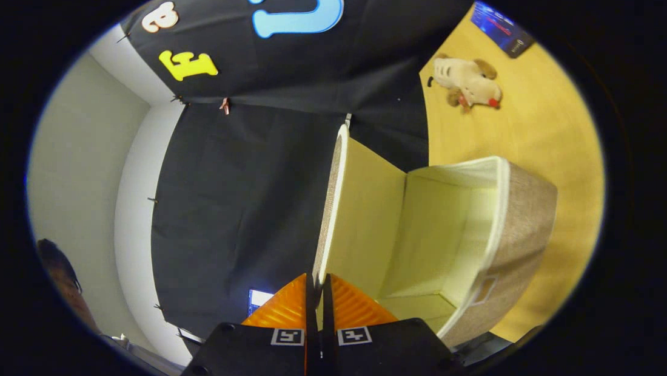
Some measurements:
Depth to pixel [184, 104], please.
42.4 in
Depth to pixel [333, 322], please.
2.9 in
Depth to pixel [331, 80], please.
31.8 in
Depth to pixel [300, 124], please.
38.5 in
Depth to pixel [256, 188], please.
37.2 in
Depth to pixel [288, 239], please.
35.2 in
